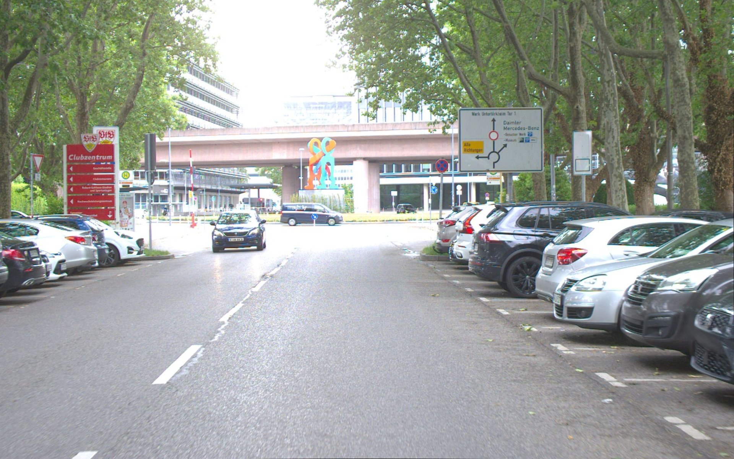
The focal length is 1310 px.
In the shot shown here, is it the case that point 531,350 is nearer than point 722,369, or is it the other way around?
point 722,369

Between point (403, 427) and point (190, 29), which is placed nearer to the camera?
point (403, 427)

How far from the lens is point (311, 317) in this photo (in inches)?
721

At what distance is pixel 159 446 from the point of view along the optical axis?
845cm

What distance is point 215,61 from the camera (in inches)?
2263

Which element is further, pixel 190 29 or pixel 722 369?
pixel 190 29

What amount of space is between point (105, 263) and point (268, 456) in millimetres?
25570

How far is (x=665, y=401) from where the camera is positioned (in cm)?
1051

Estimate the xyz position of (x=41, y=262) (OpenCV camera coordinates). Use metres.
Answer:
(-5.50, 0.63, 22.25)

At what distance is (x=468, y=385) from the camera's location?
11326 millimetres

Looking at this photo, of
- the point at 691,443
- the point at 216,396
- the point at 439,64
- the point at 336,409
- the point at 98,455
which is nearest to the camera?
the point at 98,455

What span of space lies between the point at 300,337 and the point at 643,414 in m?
6.28

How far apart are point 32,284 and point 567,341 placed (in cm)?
1052

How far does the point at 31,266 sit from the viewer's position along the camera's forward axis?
72.4ft

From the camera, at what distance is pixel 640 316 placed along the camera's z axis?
12.6 meters

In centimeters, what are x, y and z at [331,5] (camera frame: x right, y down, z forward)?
(-124, -818, 4909)

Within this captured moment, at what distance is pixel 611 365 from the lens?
12.9 m

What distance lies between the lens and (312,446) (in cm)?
849

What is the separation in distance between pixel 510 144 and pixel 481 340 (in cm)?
2396

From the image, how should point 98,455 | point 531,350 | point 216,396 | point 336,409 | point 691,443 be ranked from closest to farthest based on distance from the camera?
1. point 98,455
2. point 691,443
3. point 336,409
4. point 216,396
5. point 531,350

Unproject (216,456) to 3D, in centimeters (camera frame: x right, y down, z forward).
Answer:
(-91, 142, 810)

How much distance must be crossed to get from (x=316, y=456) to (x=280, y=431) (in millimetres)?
966

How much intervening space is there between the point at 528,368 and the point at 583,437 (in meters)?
3.62
